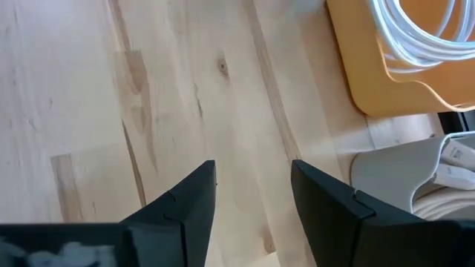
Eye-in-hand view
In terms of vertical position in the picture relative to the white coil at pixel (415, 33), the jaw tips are further down.
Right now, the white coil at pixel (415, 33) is 7.5in from the gripper tips.
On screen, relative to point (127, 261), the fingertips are higher.
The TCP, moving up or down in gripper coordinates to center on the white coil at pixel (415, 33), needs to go 2.5in up.
